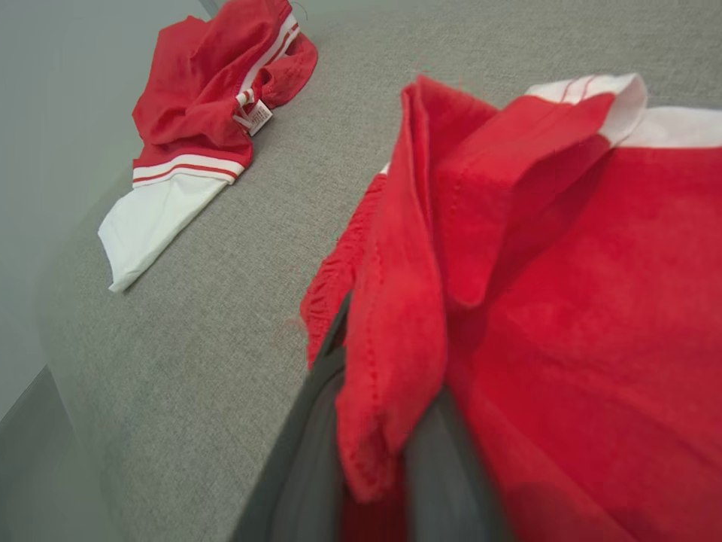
> What depth would a depth sensor at the camera report for the spot at pixel (248, 295)? Answer in a sentence.
The image puts the spot at pixel (248, 295) at a depth of 20.2 cm.
> distance the spot at pixel (146, 496) and the spot at pixel (106, 264)
Answer in a sentence.
From the spot at pixel (146, 496) to the spot at pixel (106, 264) it is 19.1 cm.
> What's the distance to the spot at pixel (106, 264) from the camera position? Answer in a sentence.
The z-distance from the camera to the spot at pixel (106, 264) is 29.3 cm.
> Which one is less deep in the scene, the spot at pixel (291, 273) or the spot at pixel (314, 73)? Answer in a sentence.
Of the spot at pixel (291, 273) and the spot at pixel (314, 73), the one in front from the camera's view is the spot at pixel (291, 273).
> What distance is the spot at pixel (274, 359) from the camera at? Answer in a sentence.
In this image, the depth of the spot at pixel (274, 359) is roughly 17.3 cm.
> What distance is the spot at pixel (146, 496) from the camera at? Answer in a sentence.
The distance between the lens and the spot at pixel (146, 496) is 17.6 cm.
> Checking: how far is the spot at pixel (254, 174) from my camera right now? Answer in a sentence.
The spot at pixel (254, 174) sits 25.6 cm from the camera.
> dist the spot at pixel (254, 174) to the spot at pixel (248, 295)? Answer in a sentence.
The distance of the spot at pixel (254, 174) from the spot at pixel (248, 295) is about 9.8 cm.
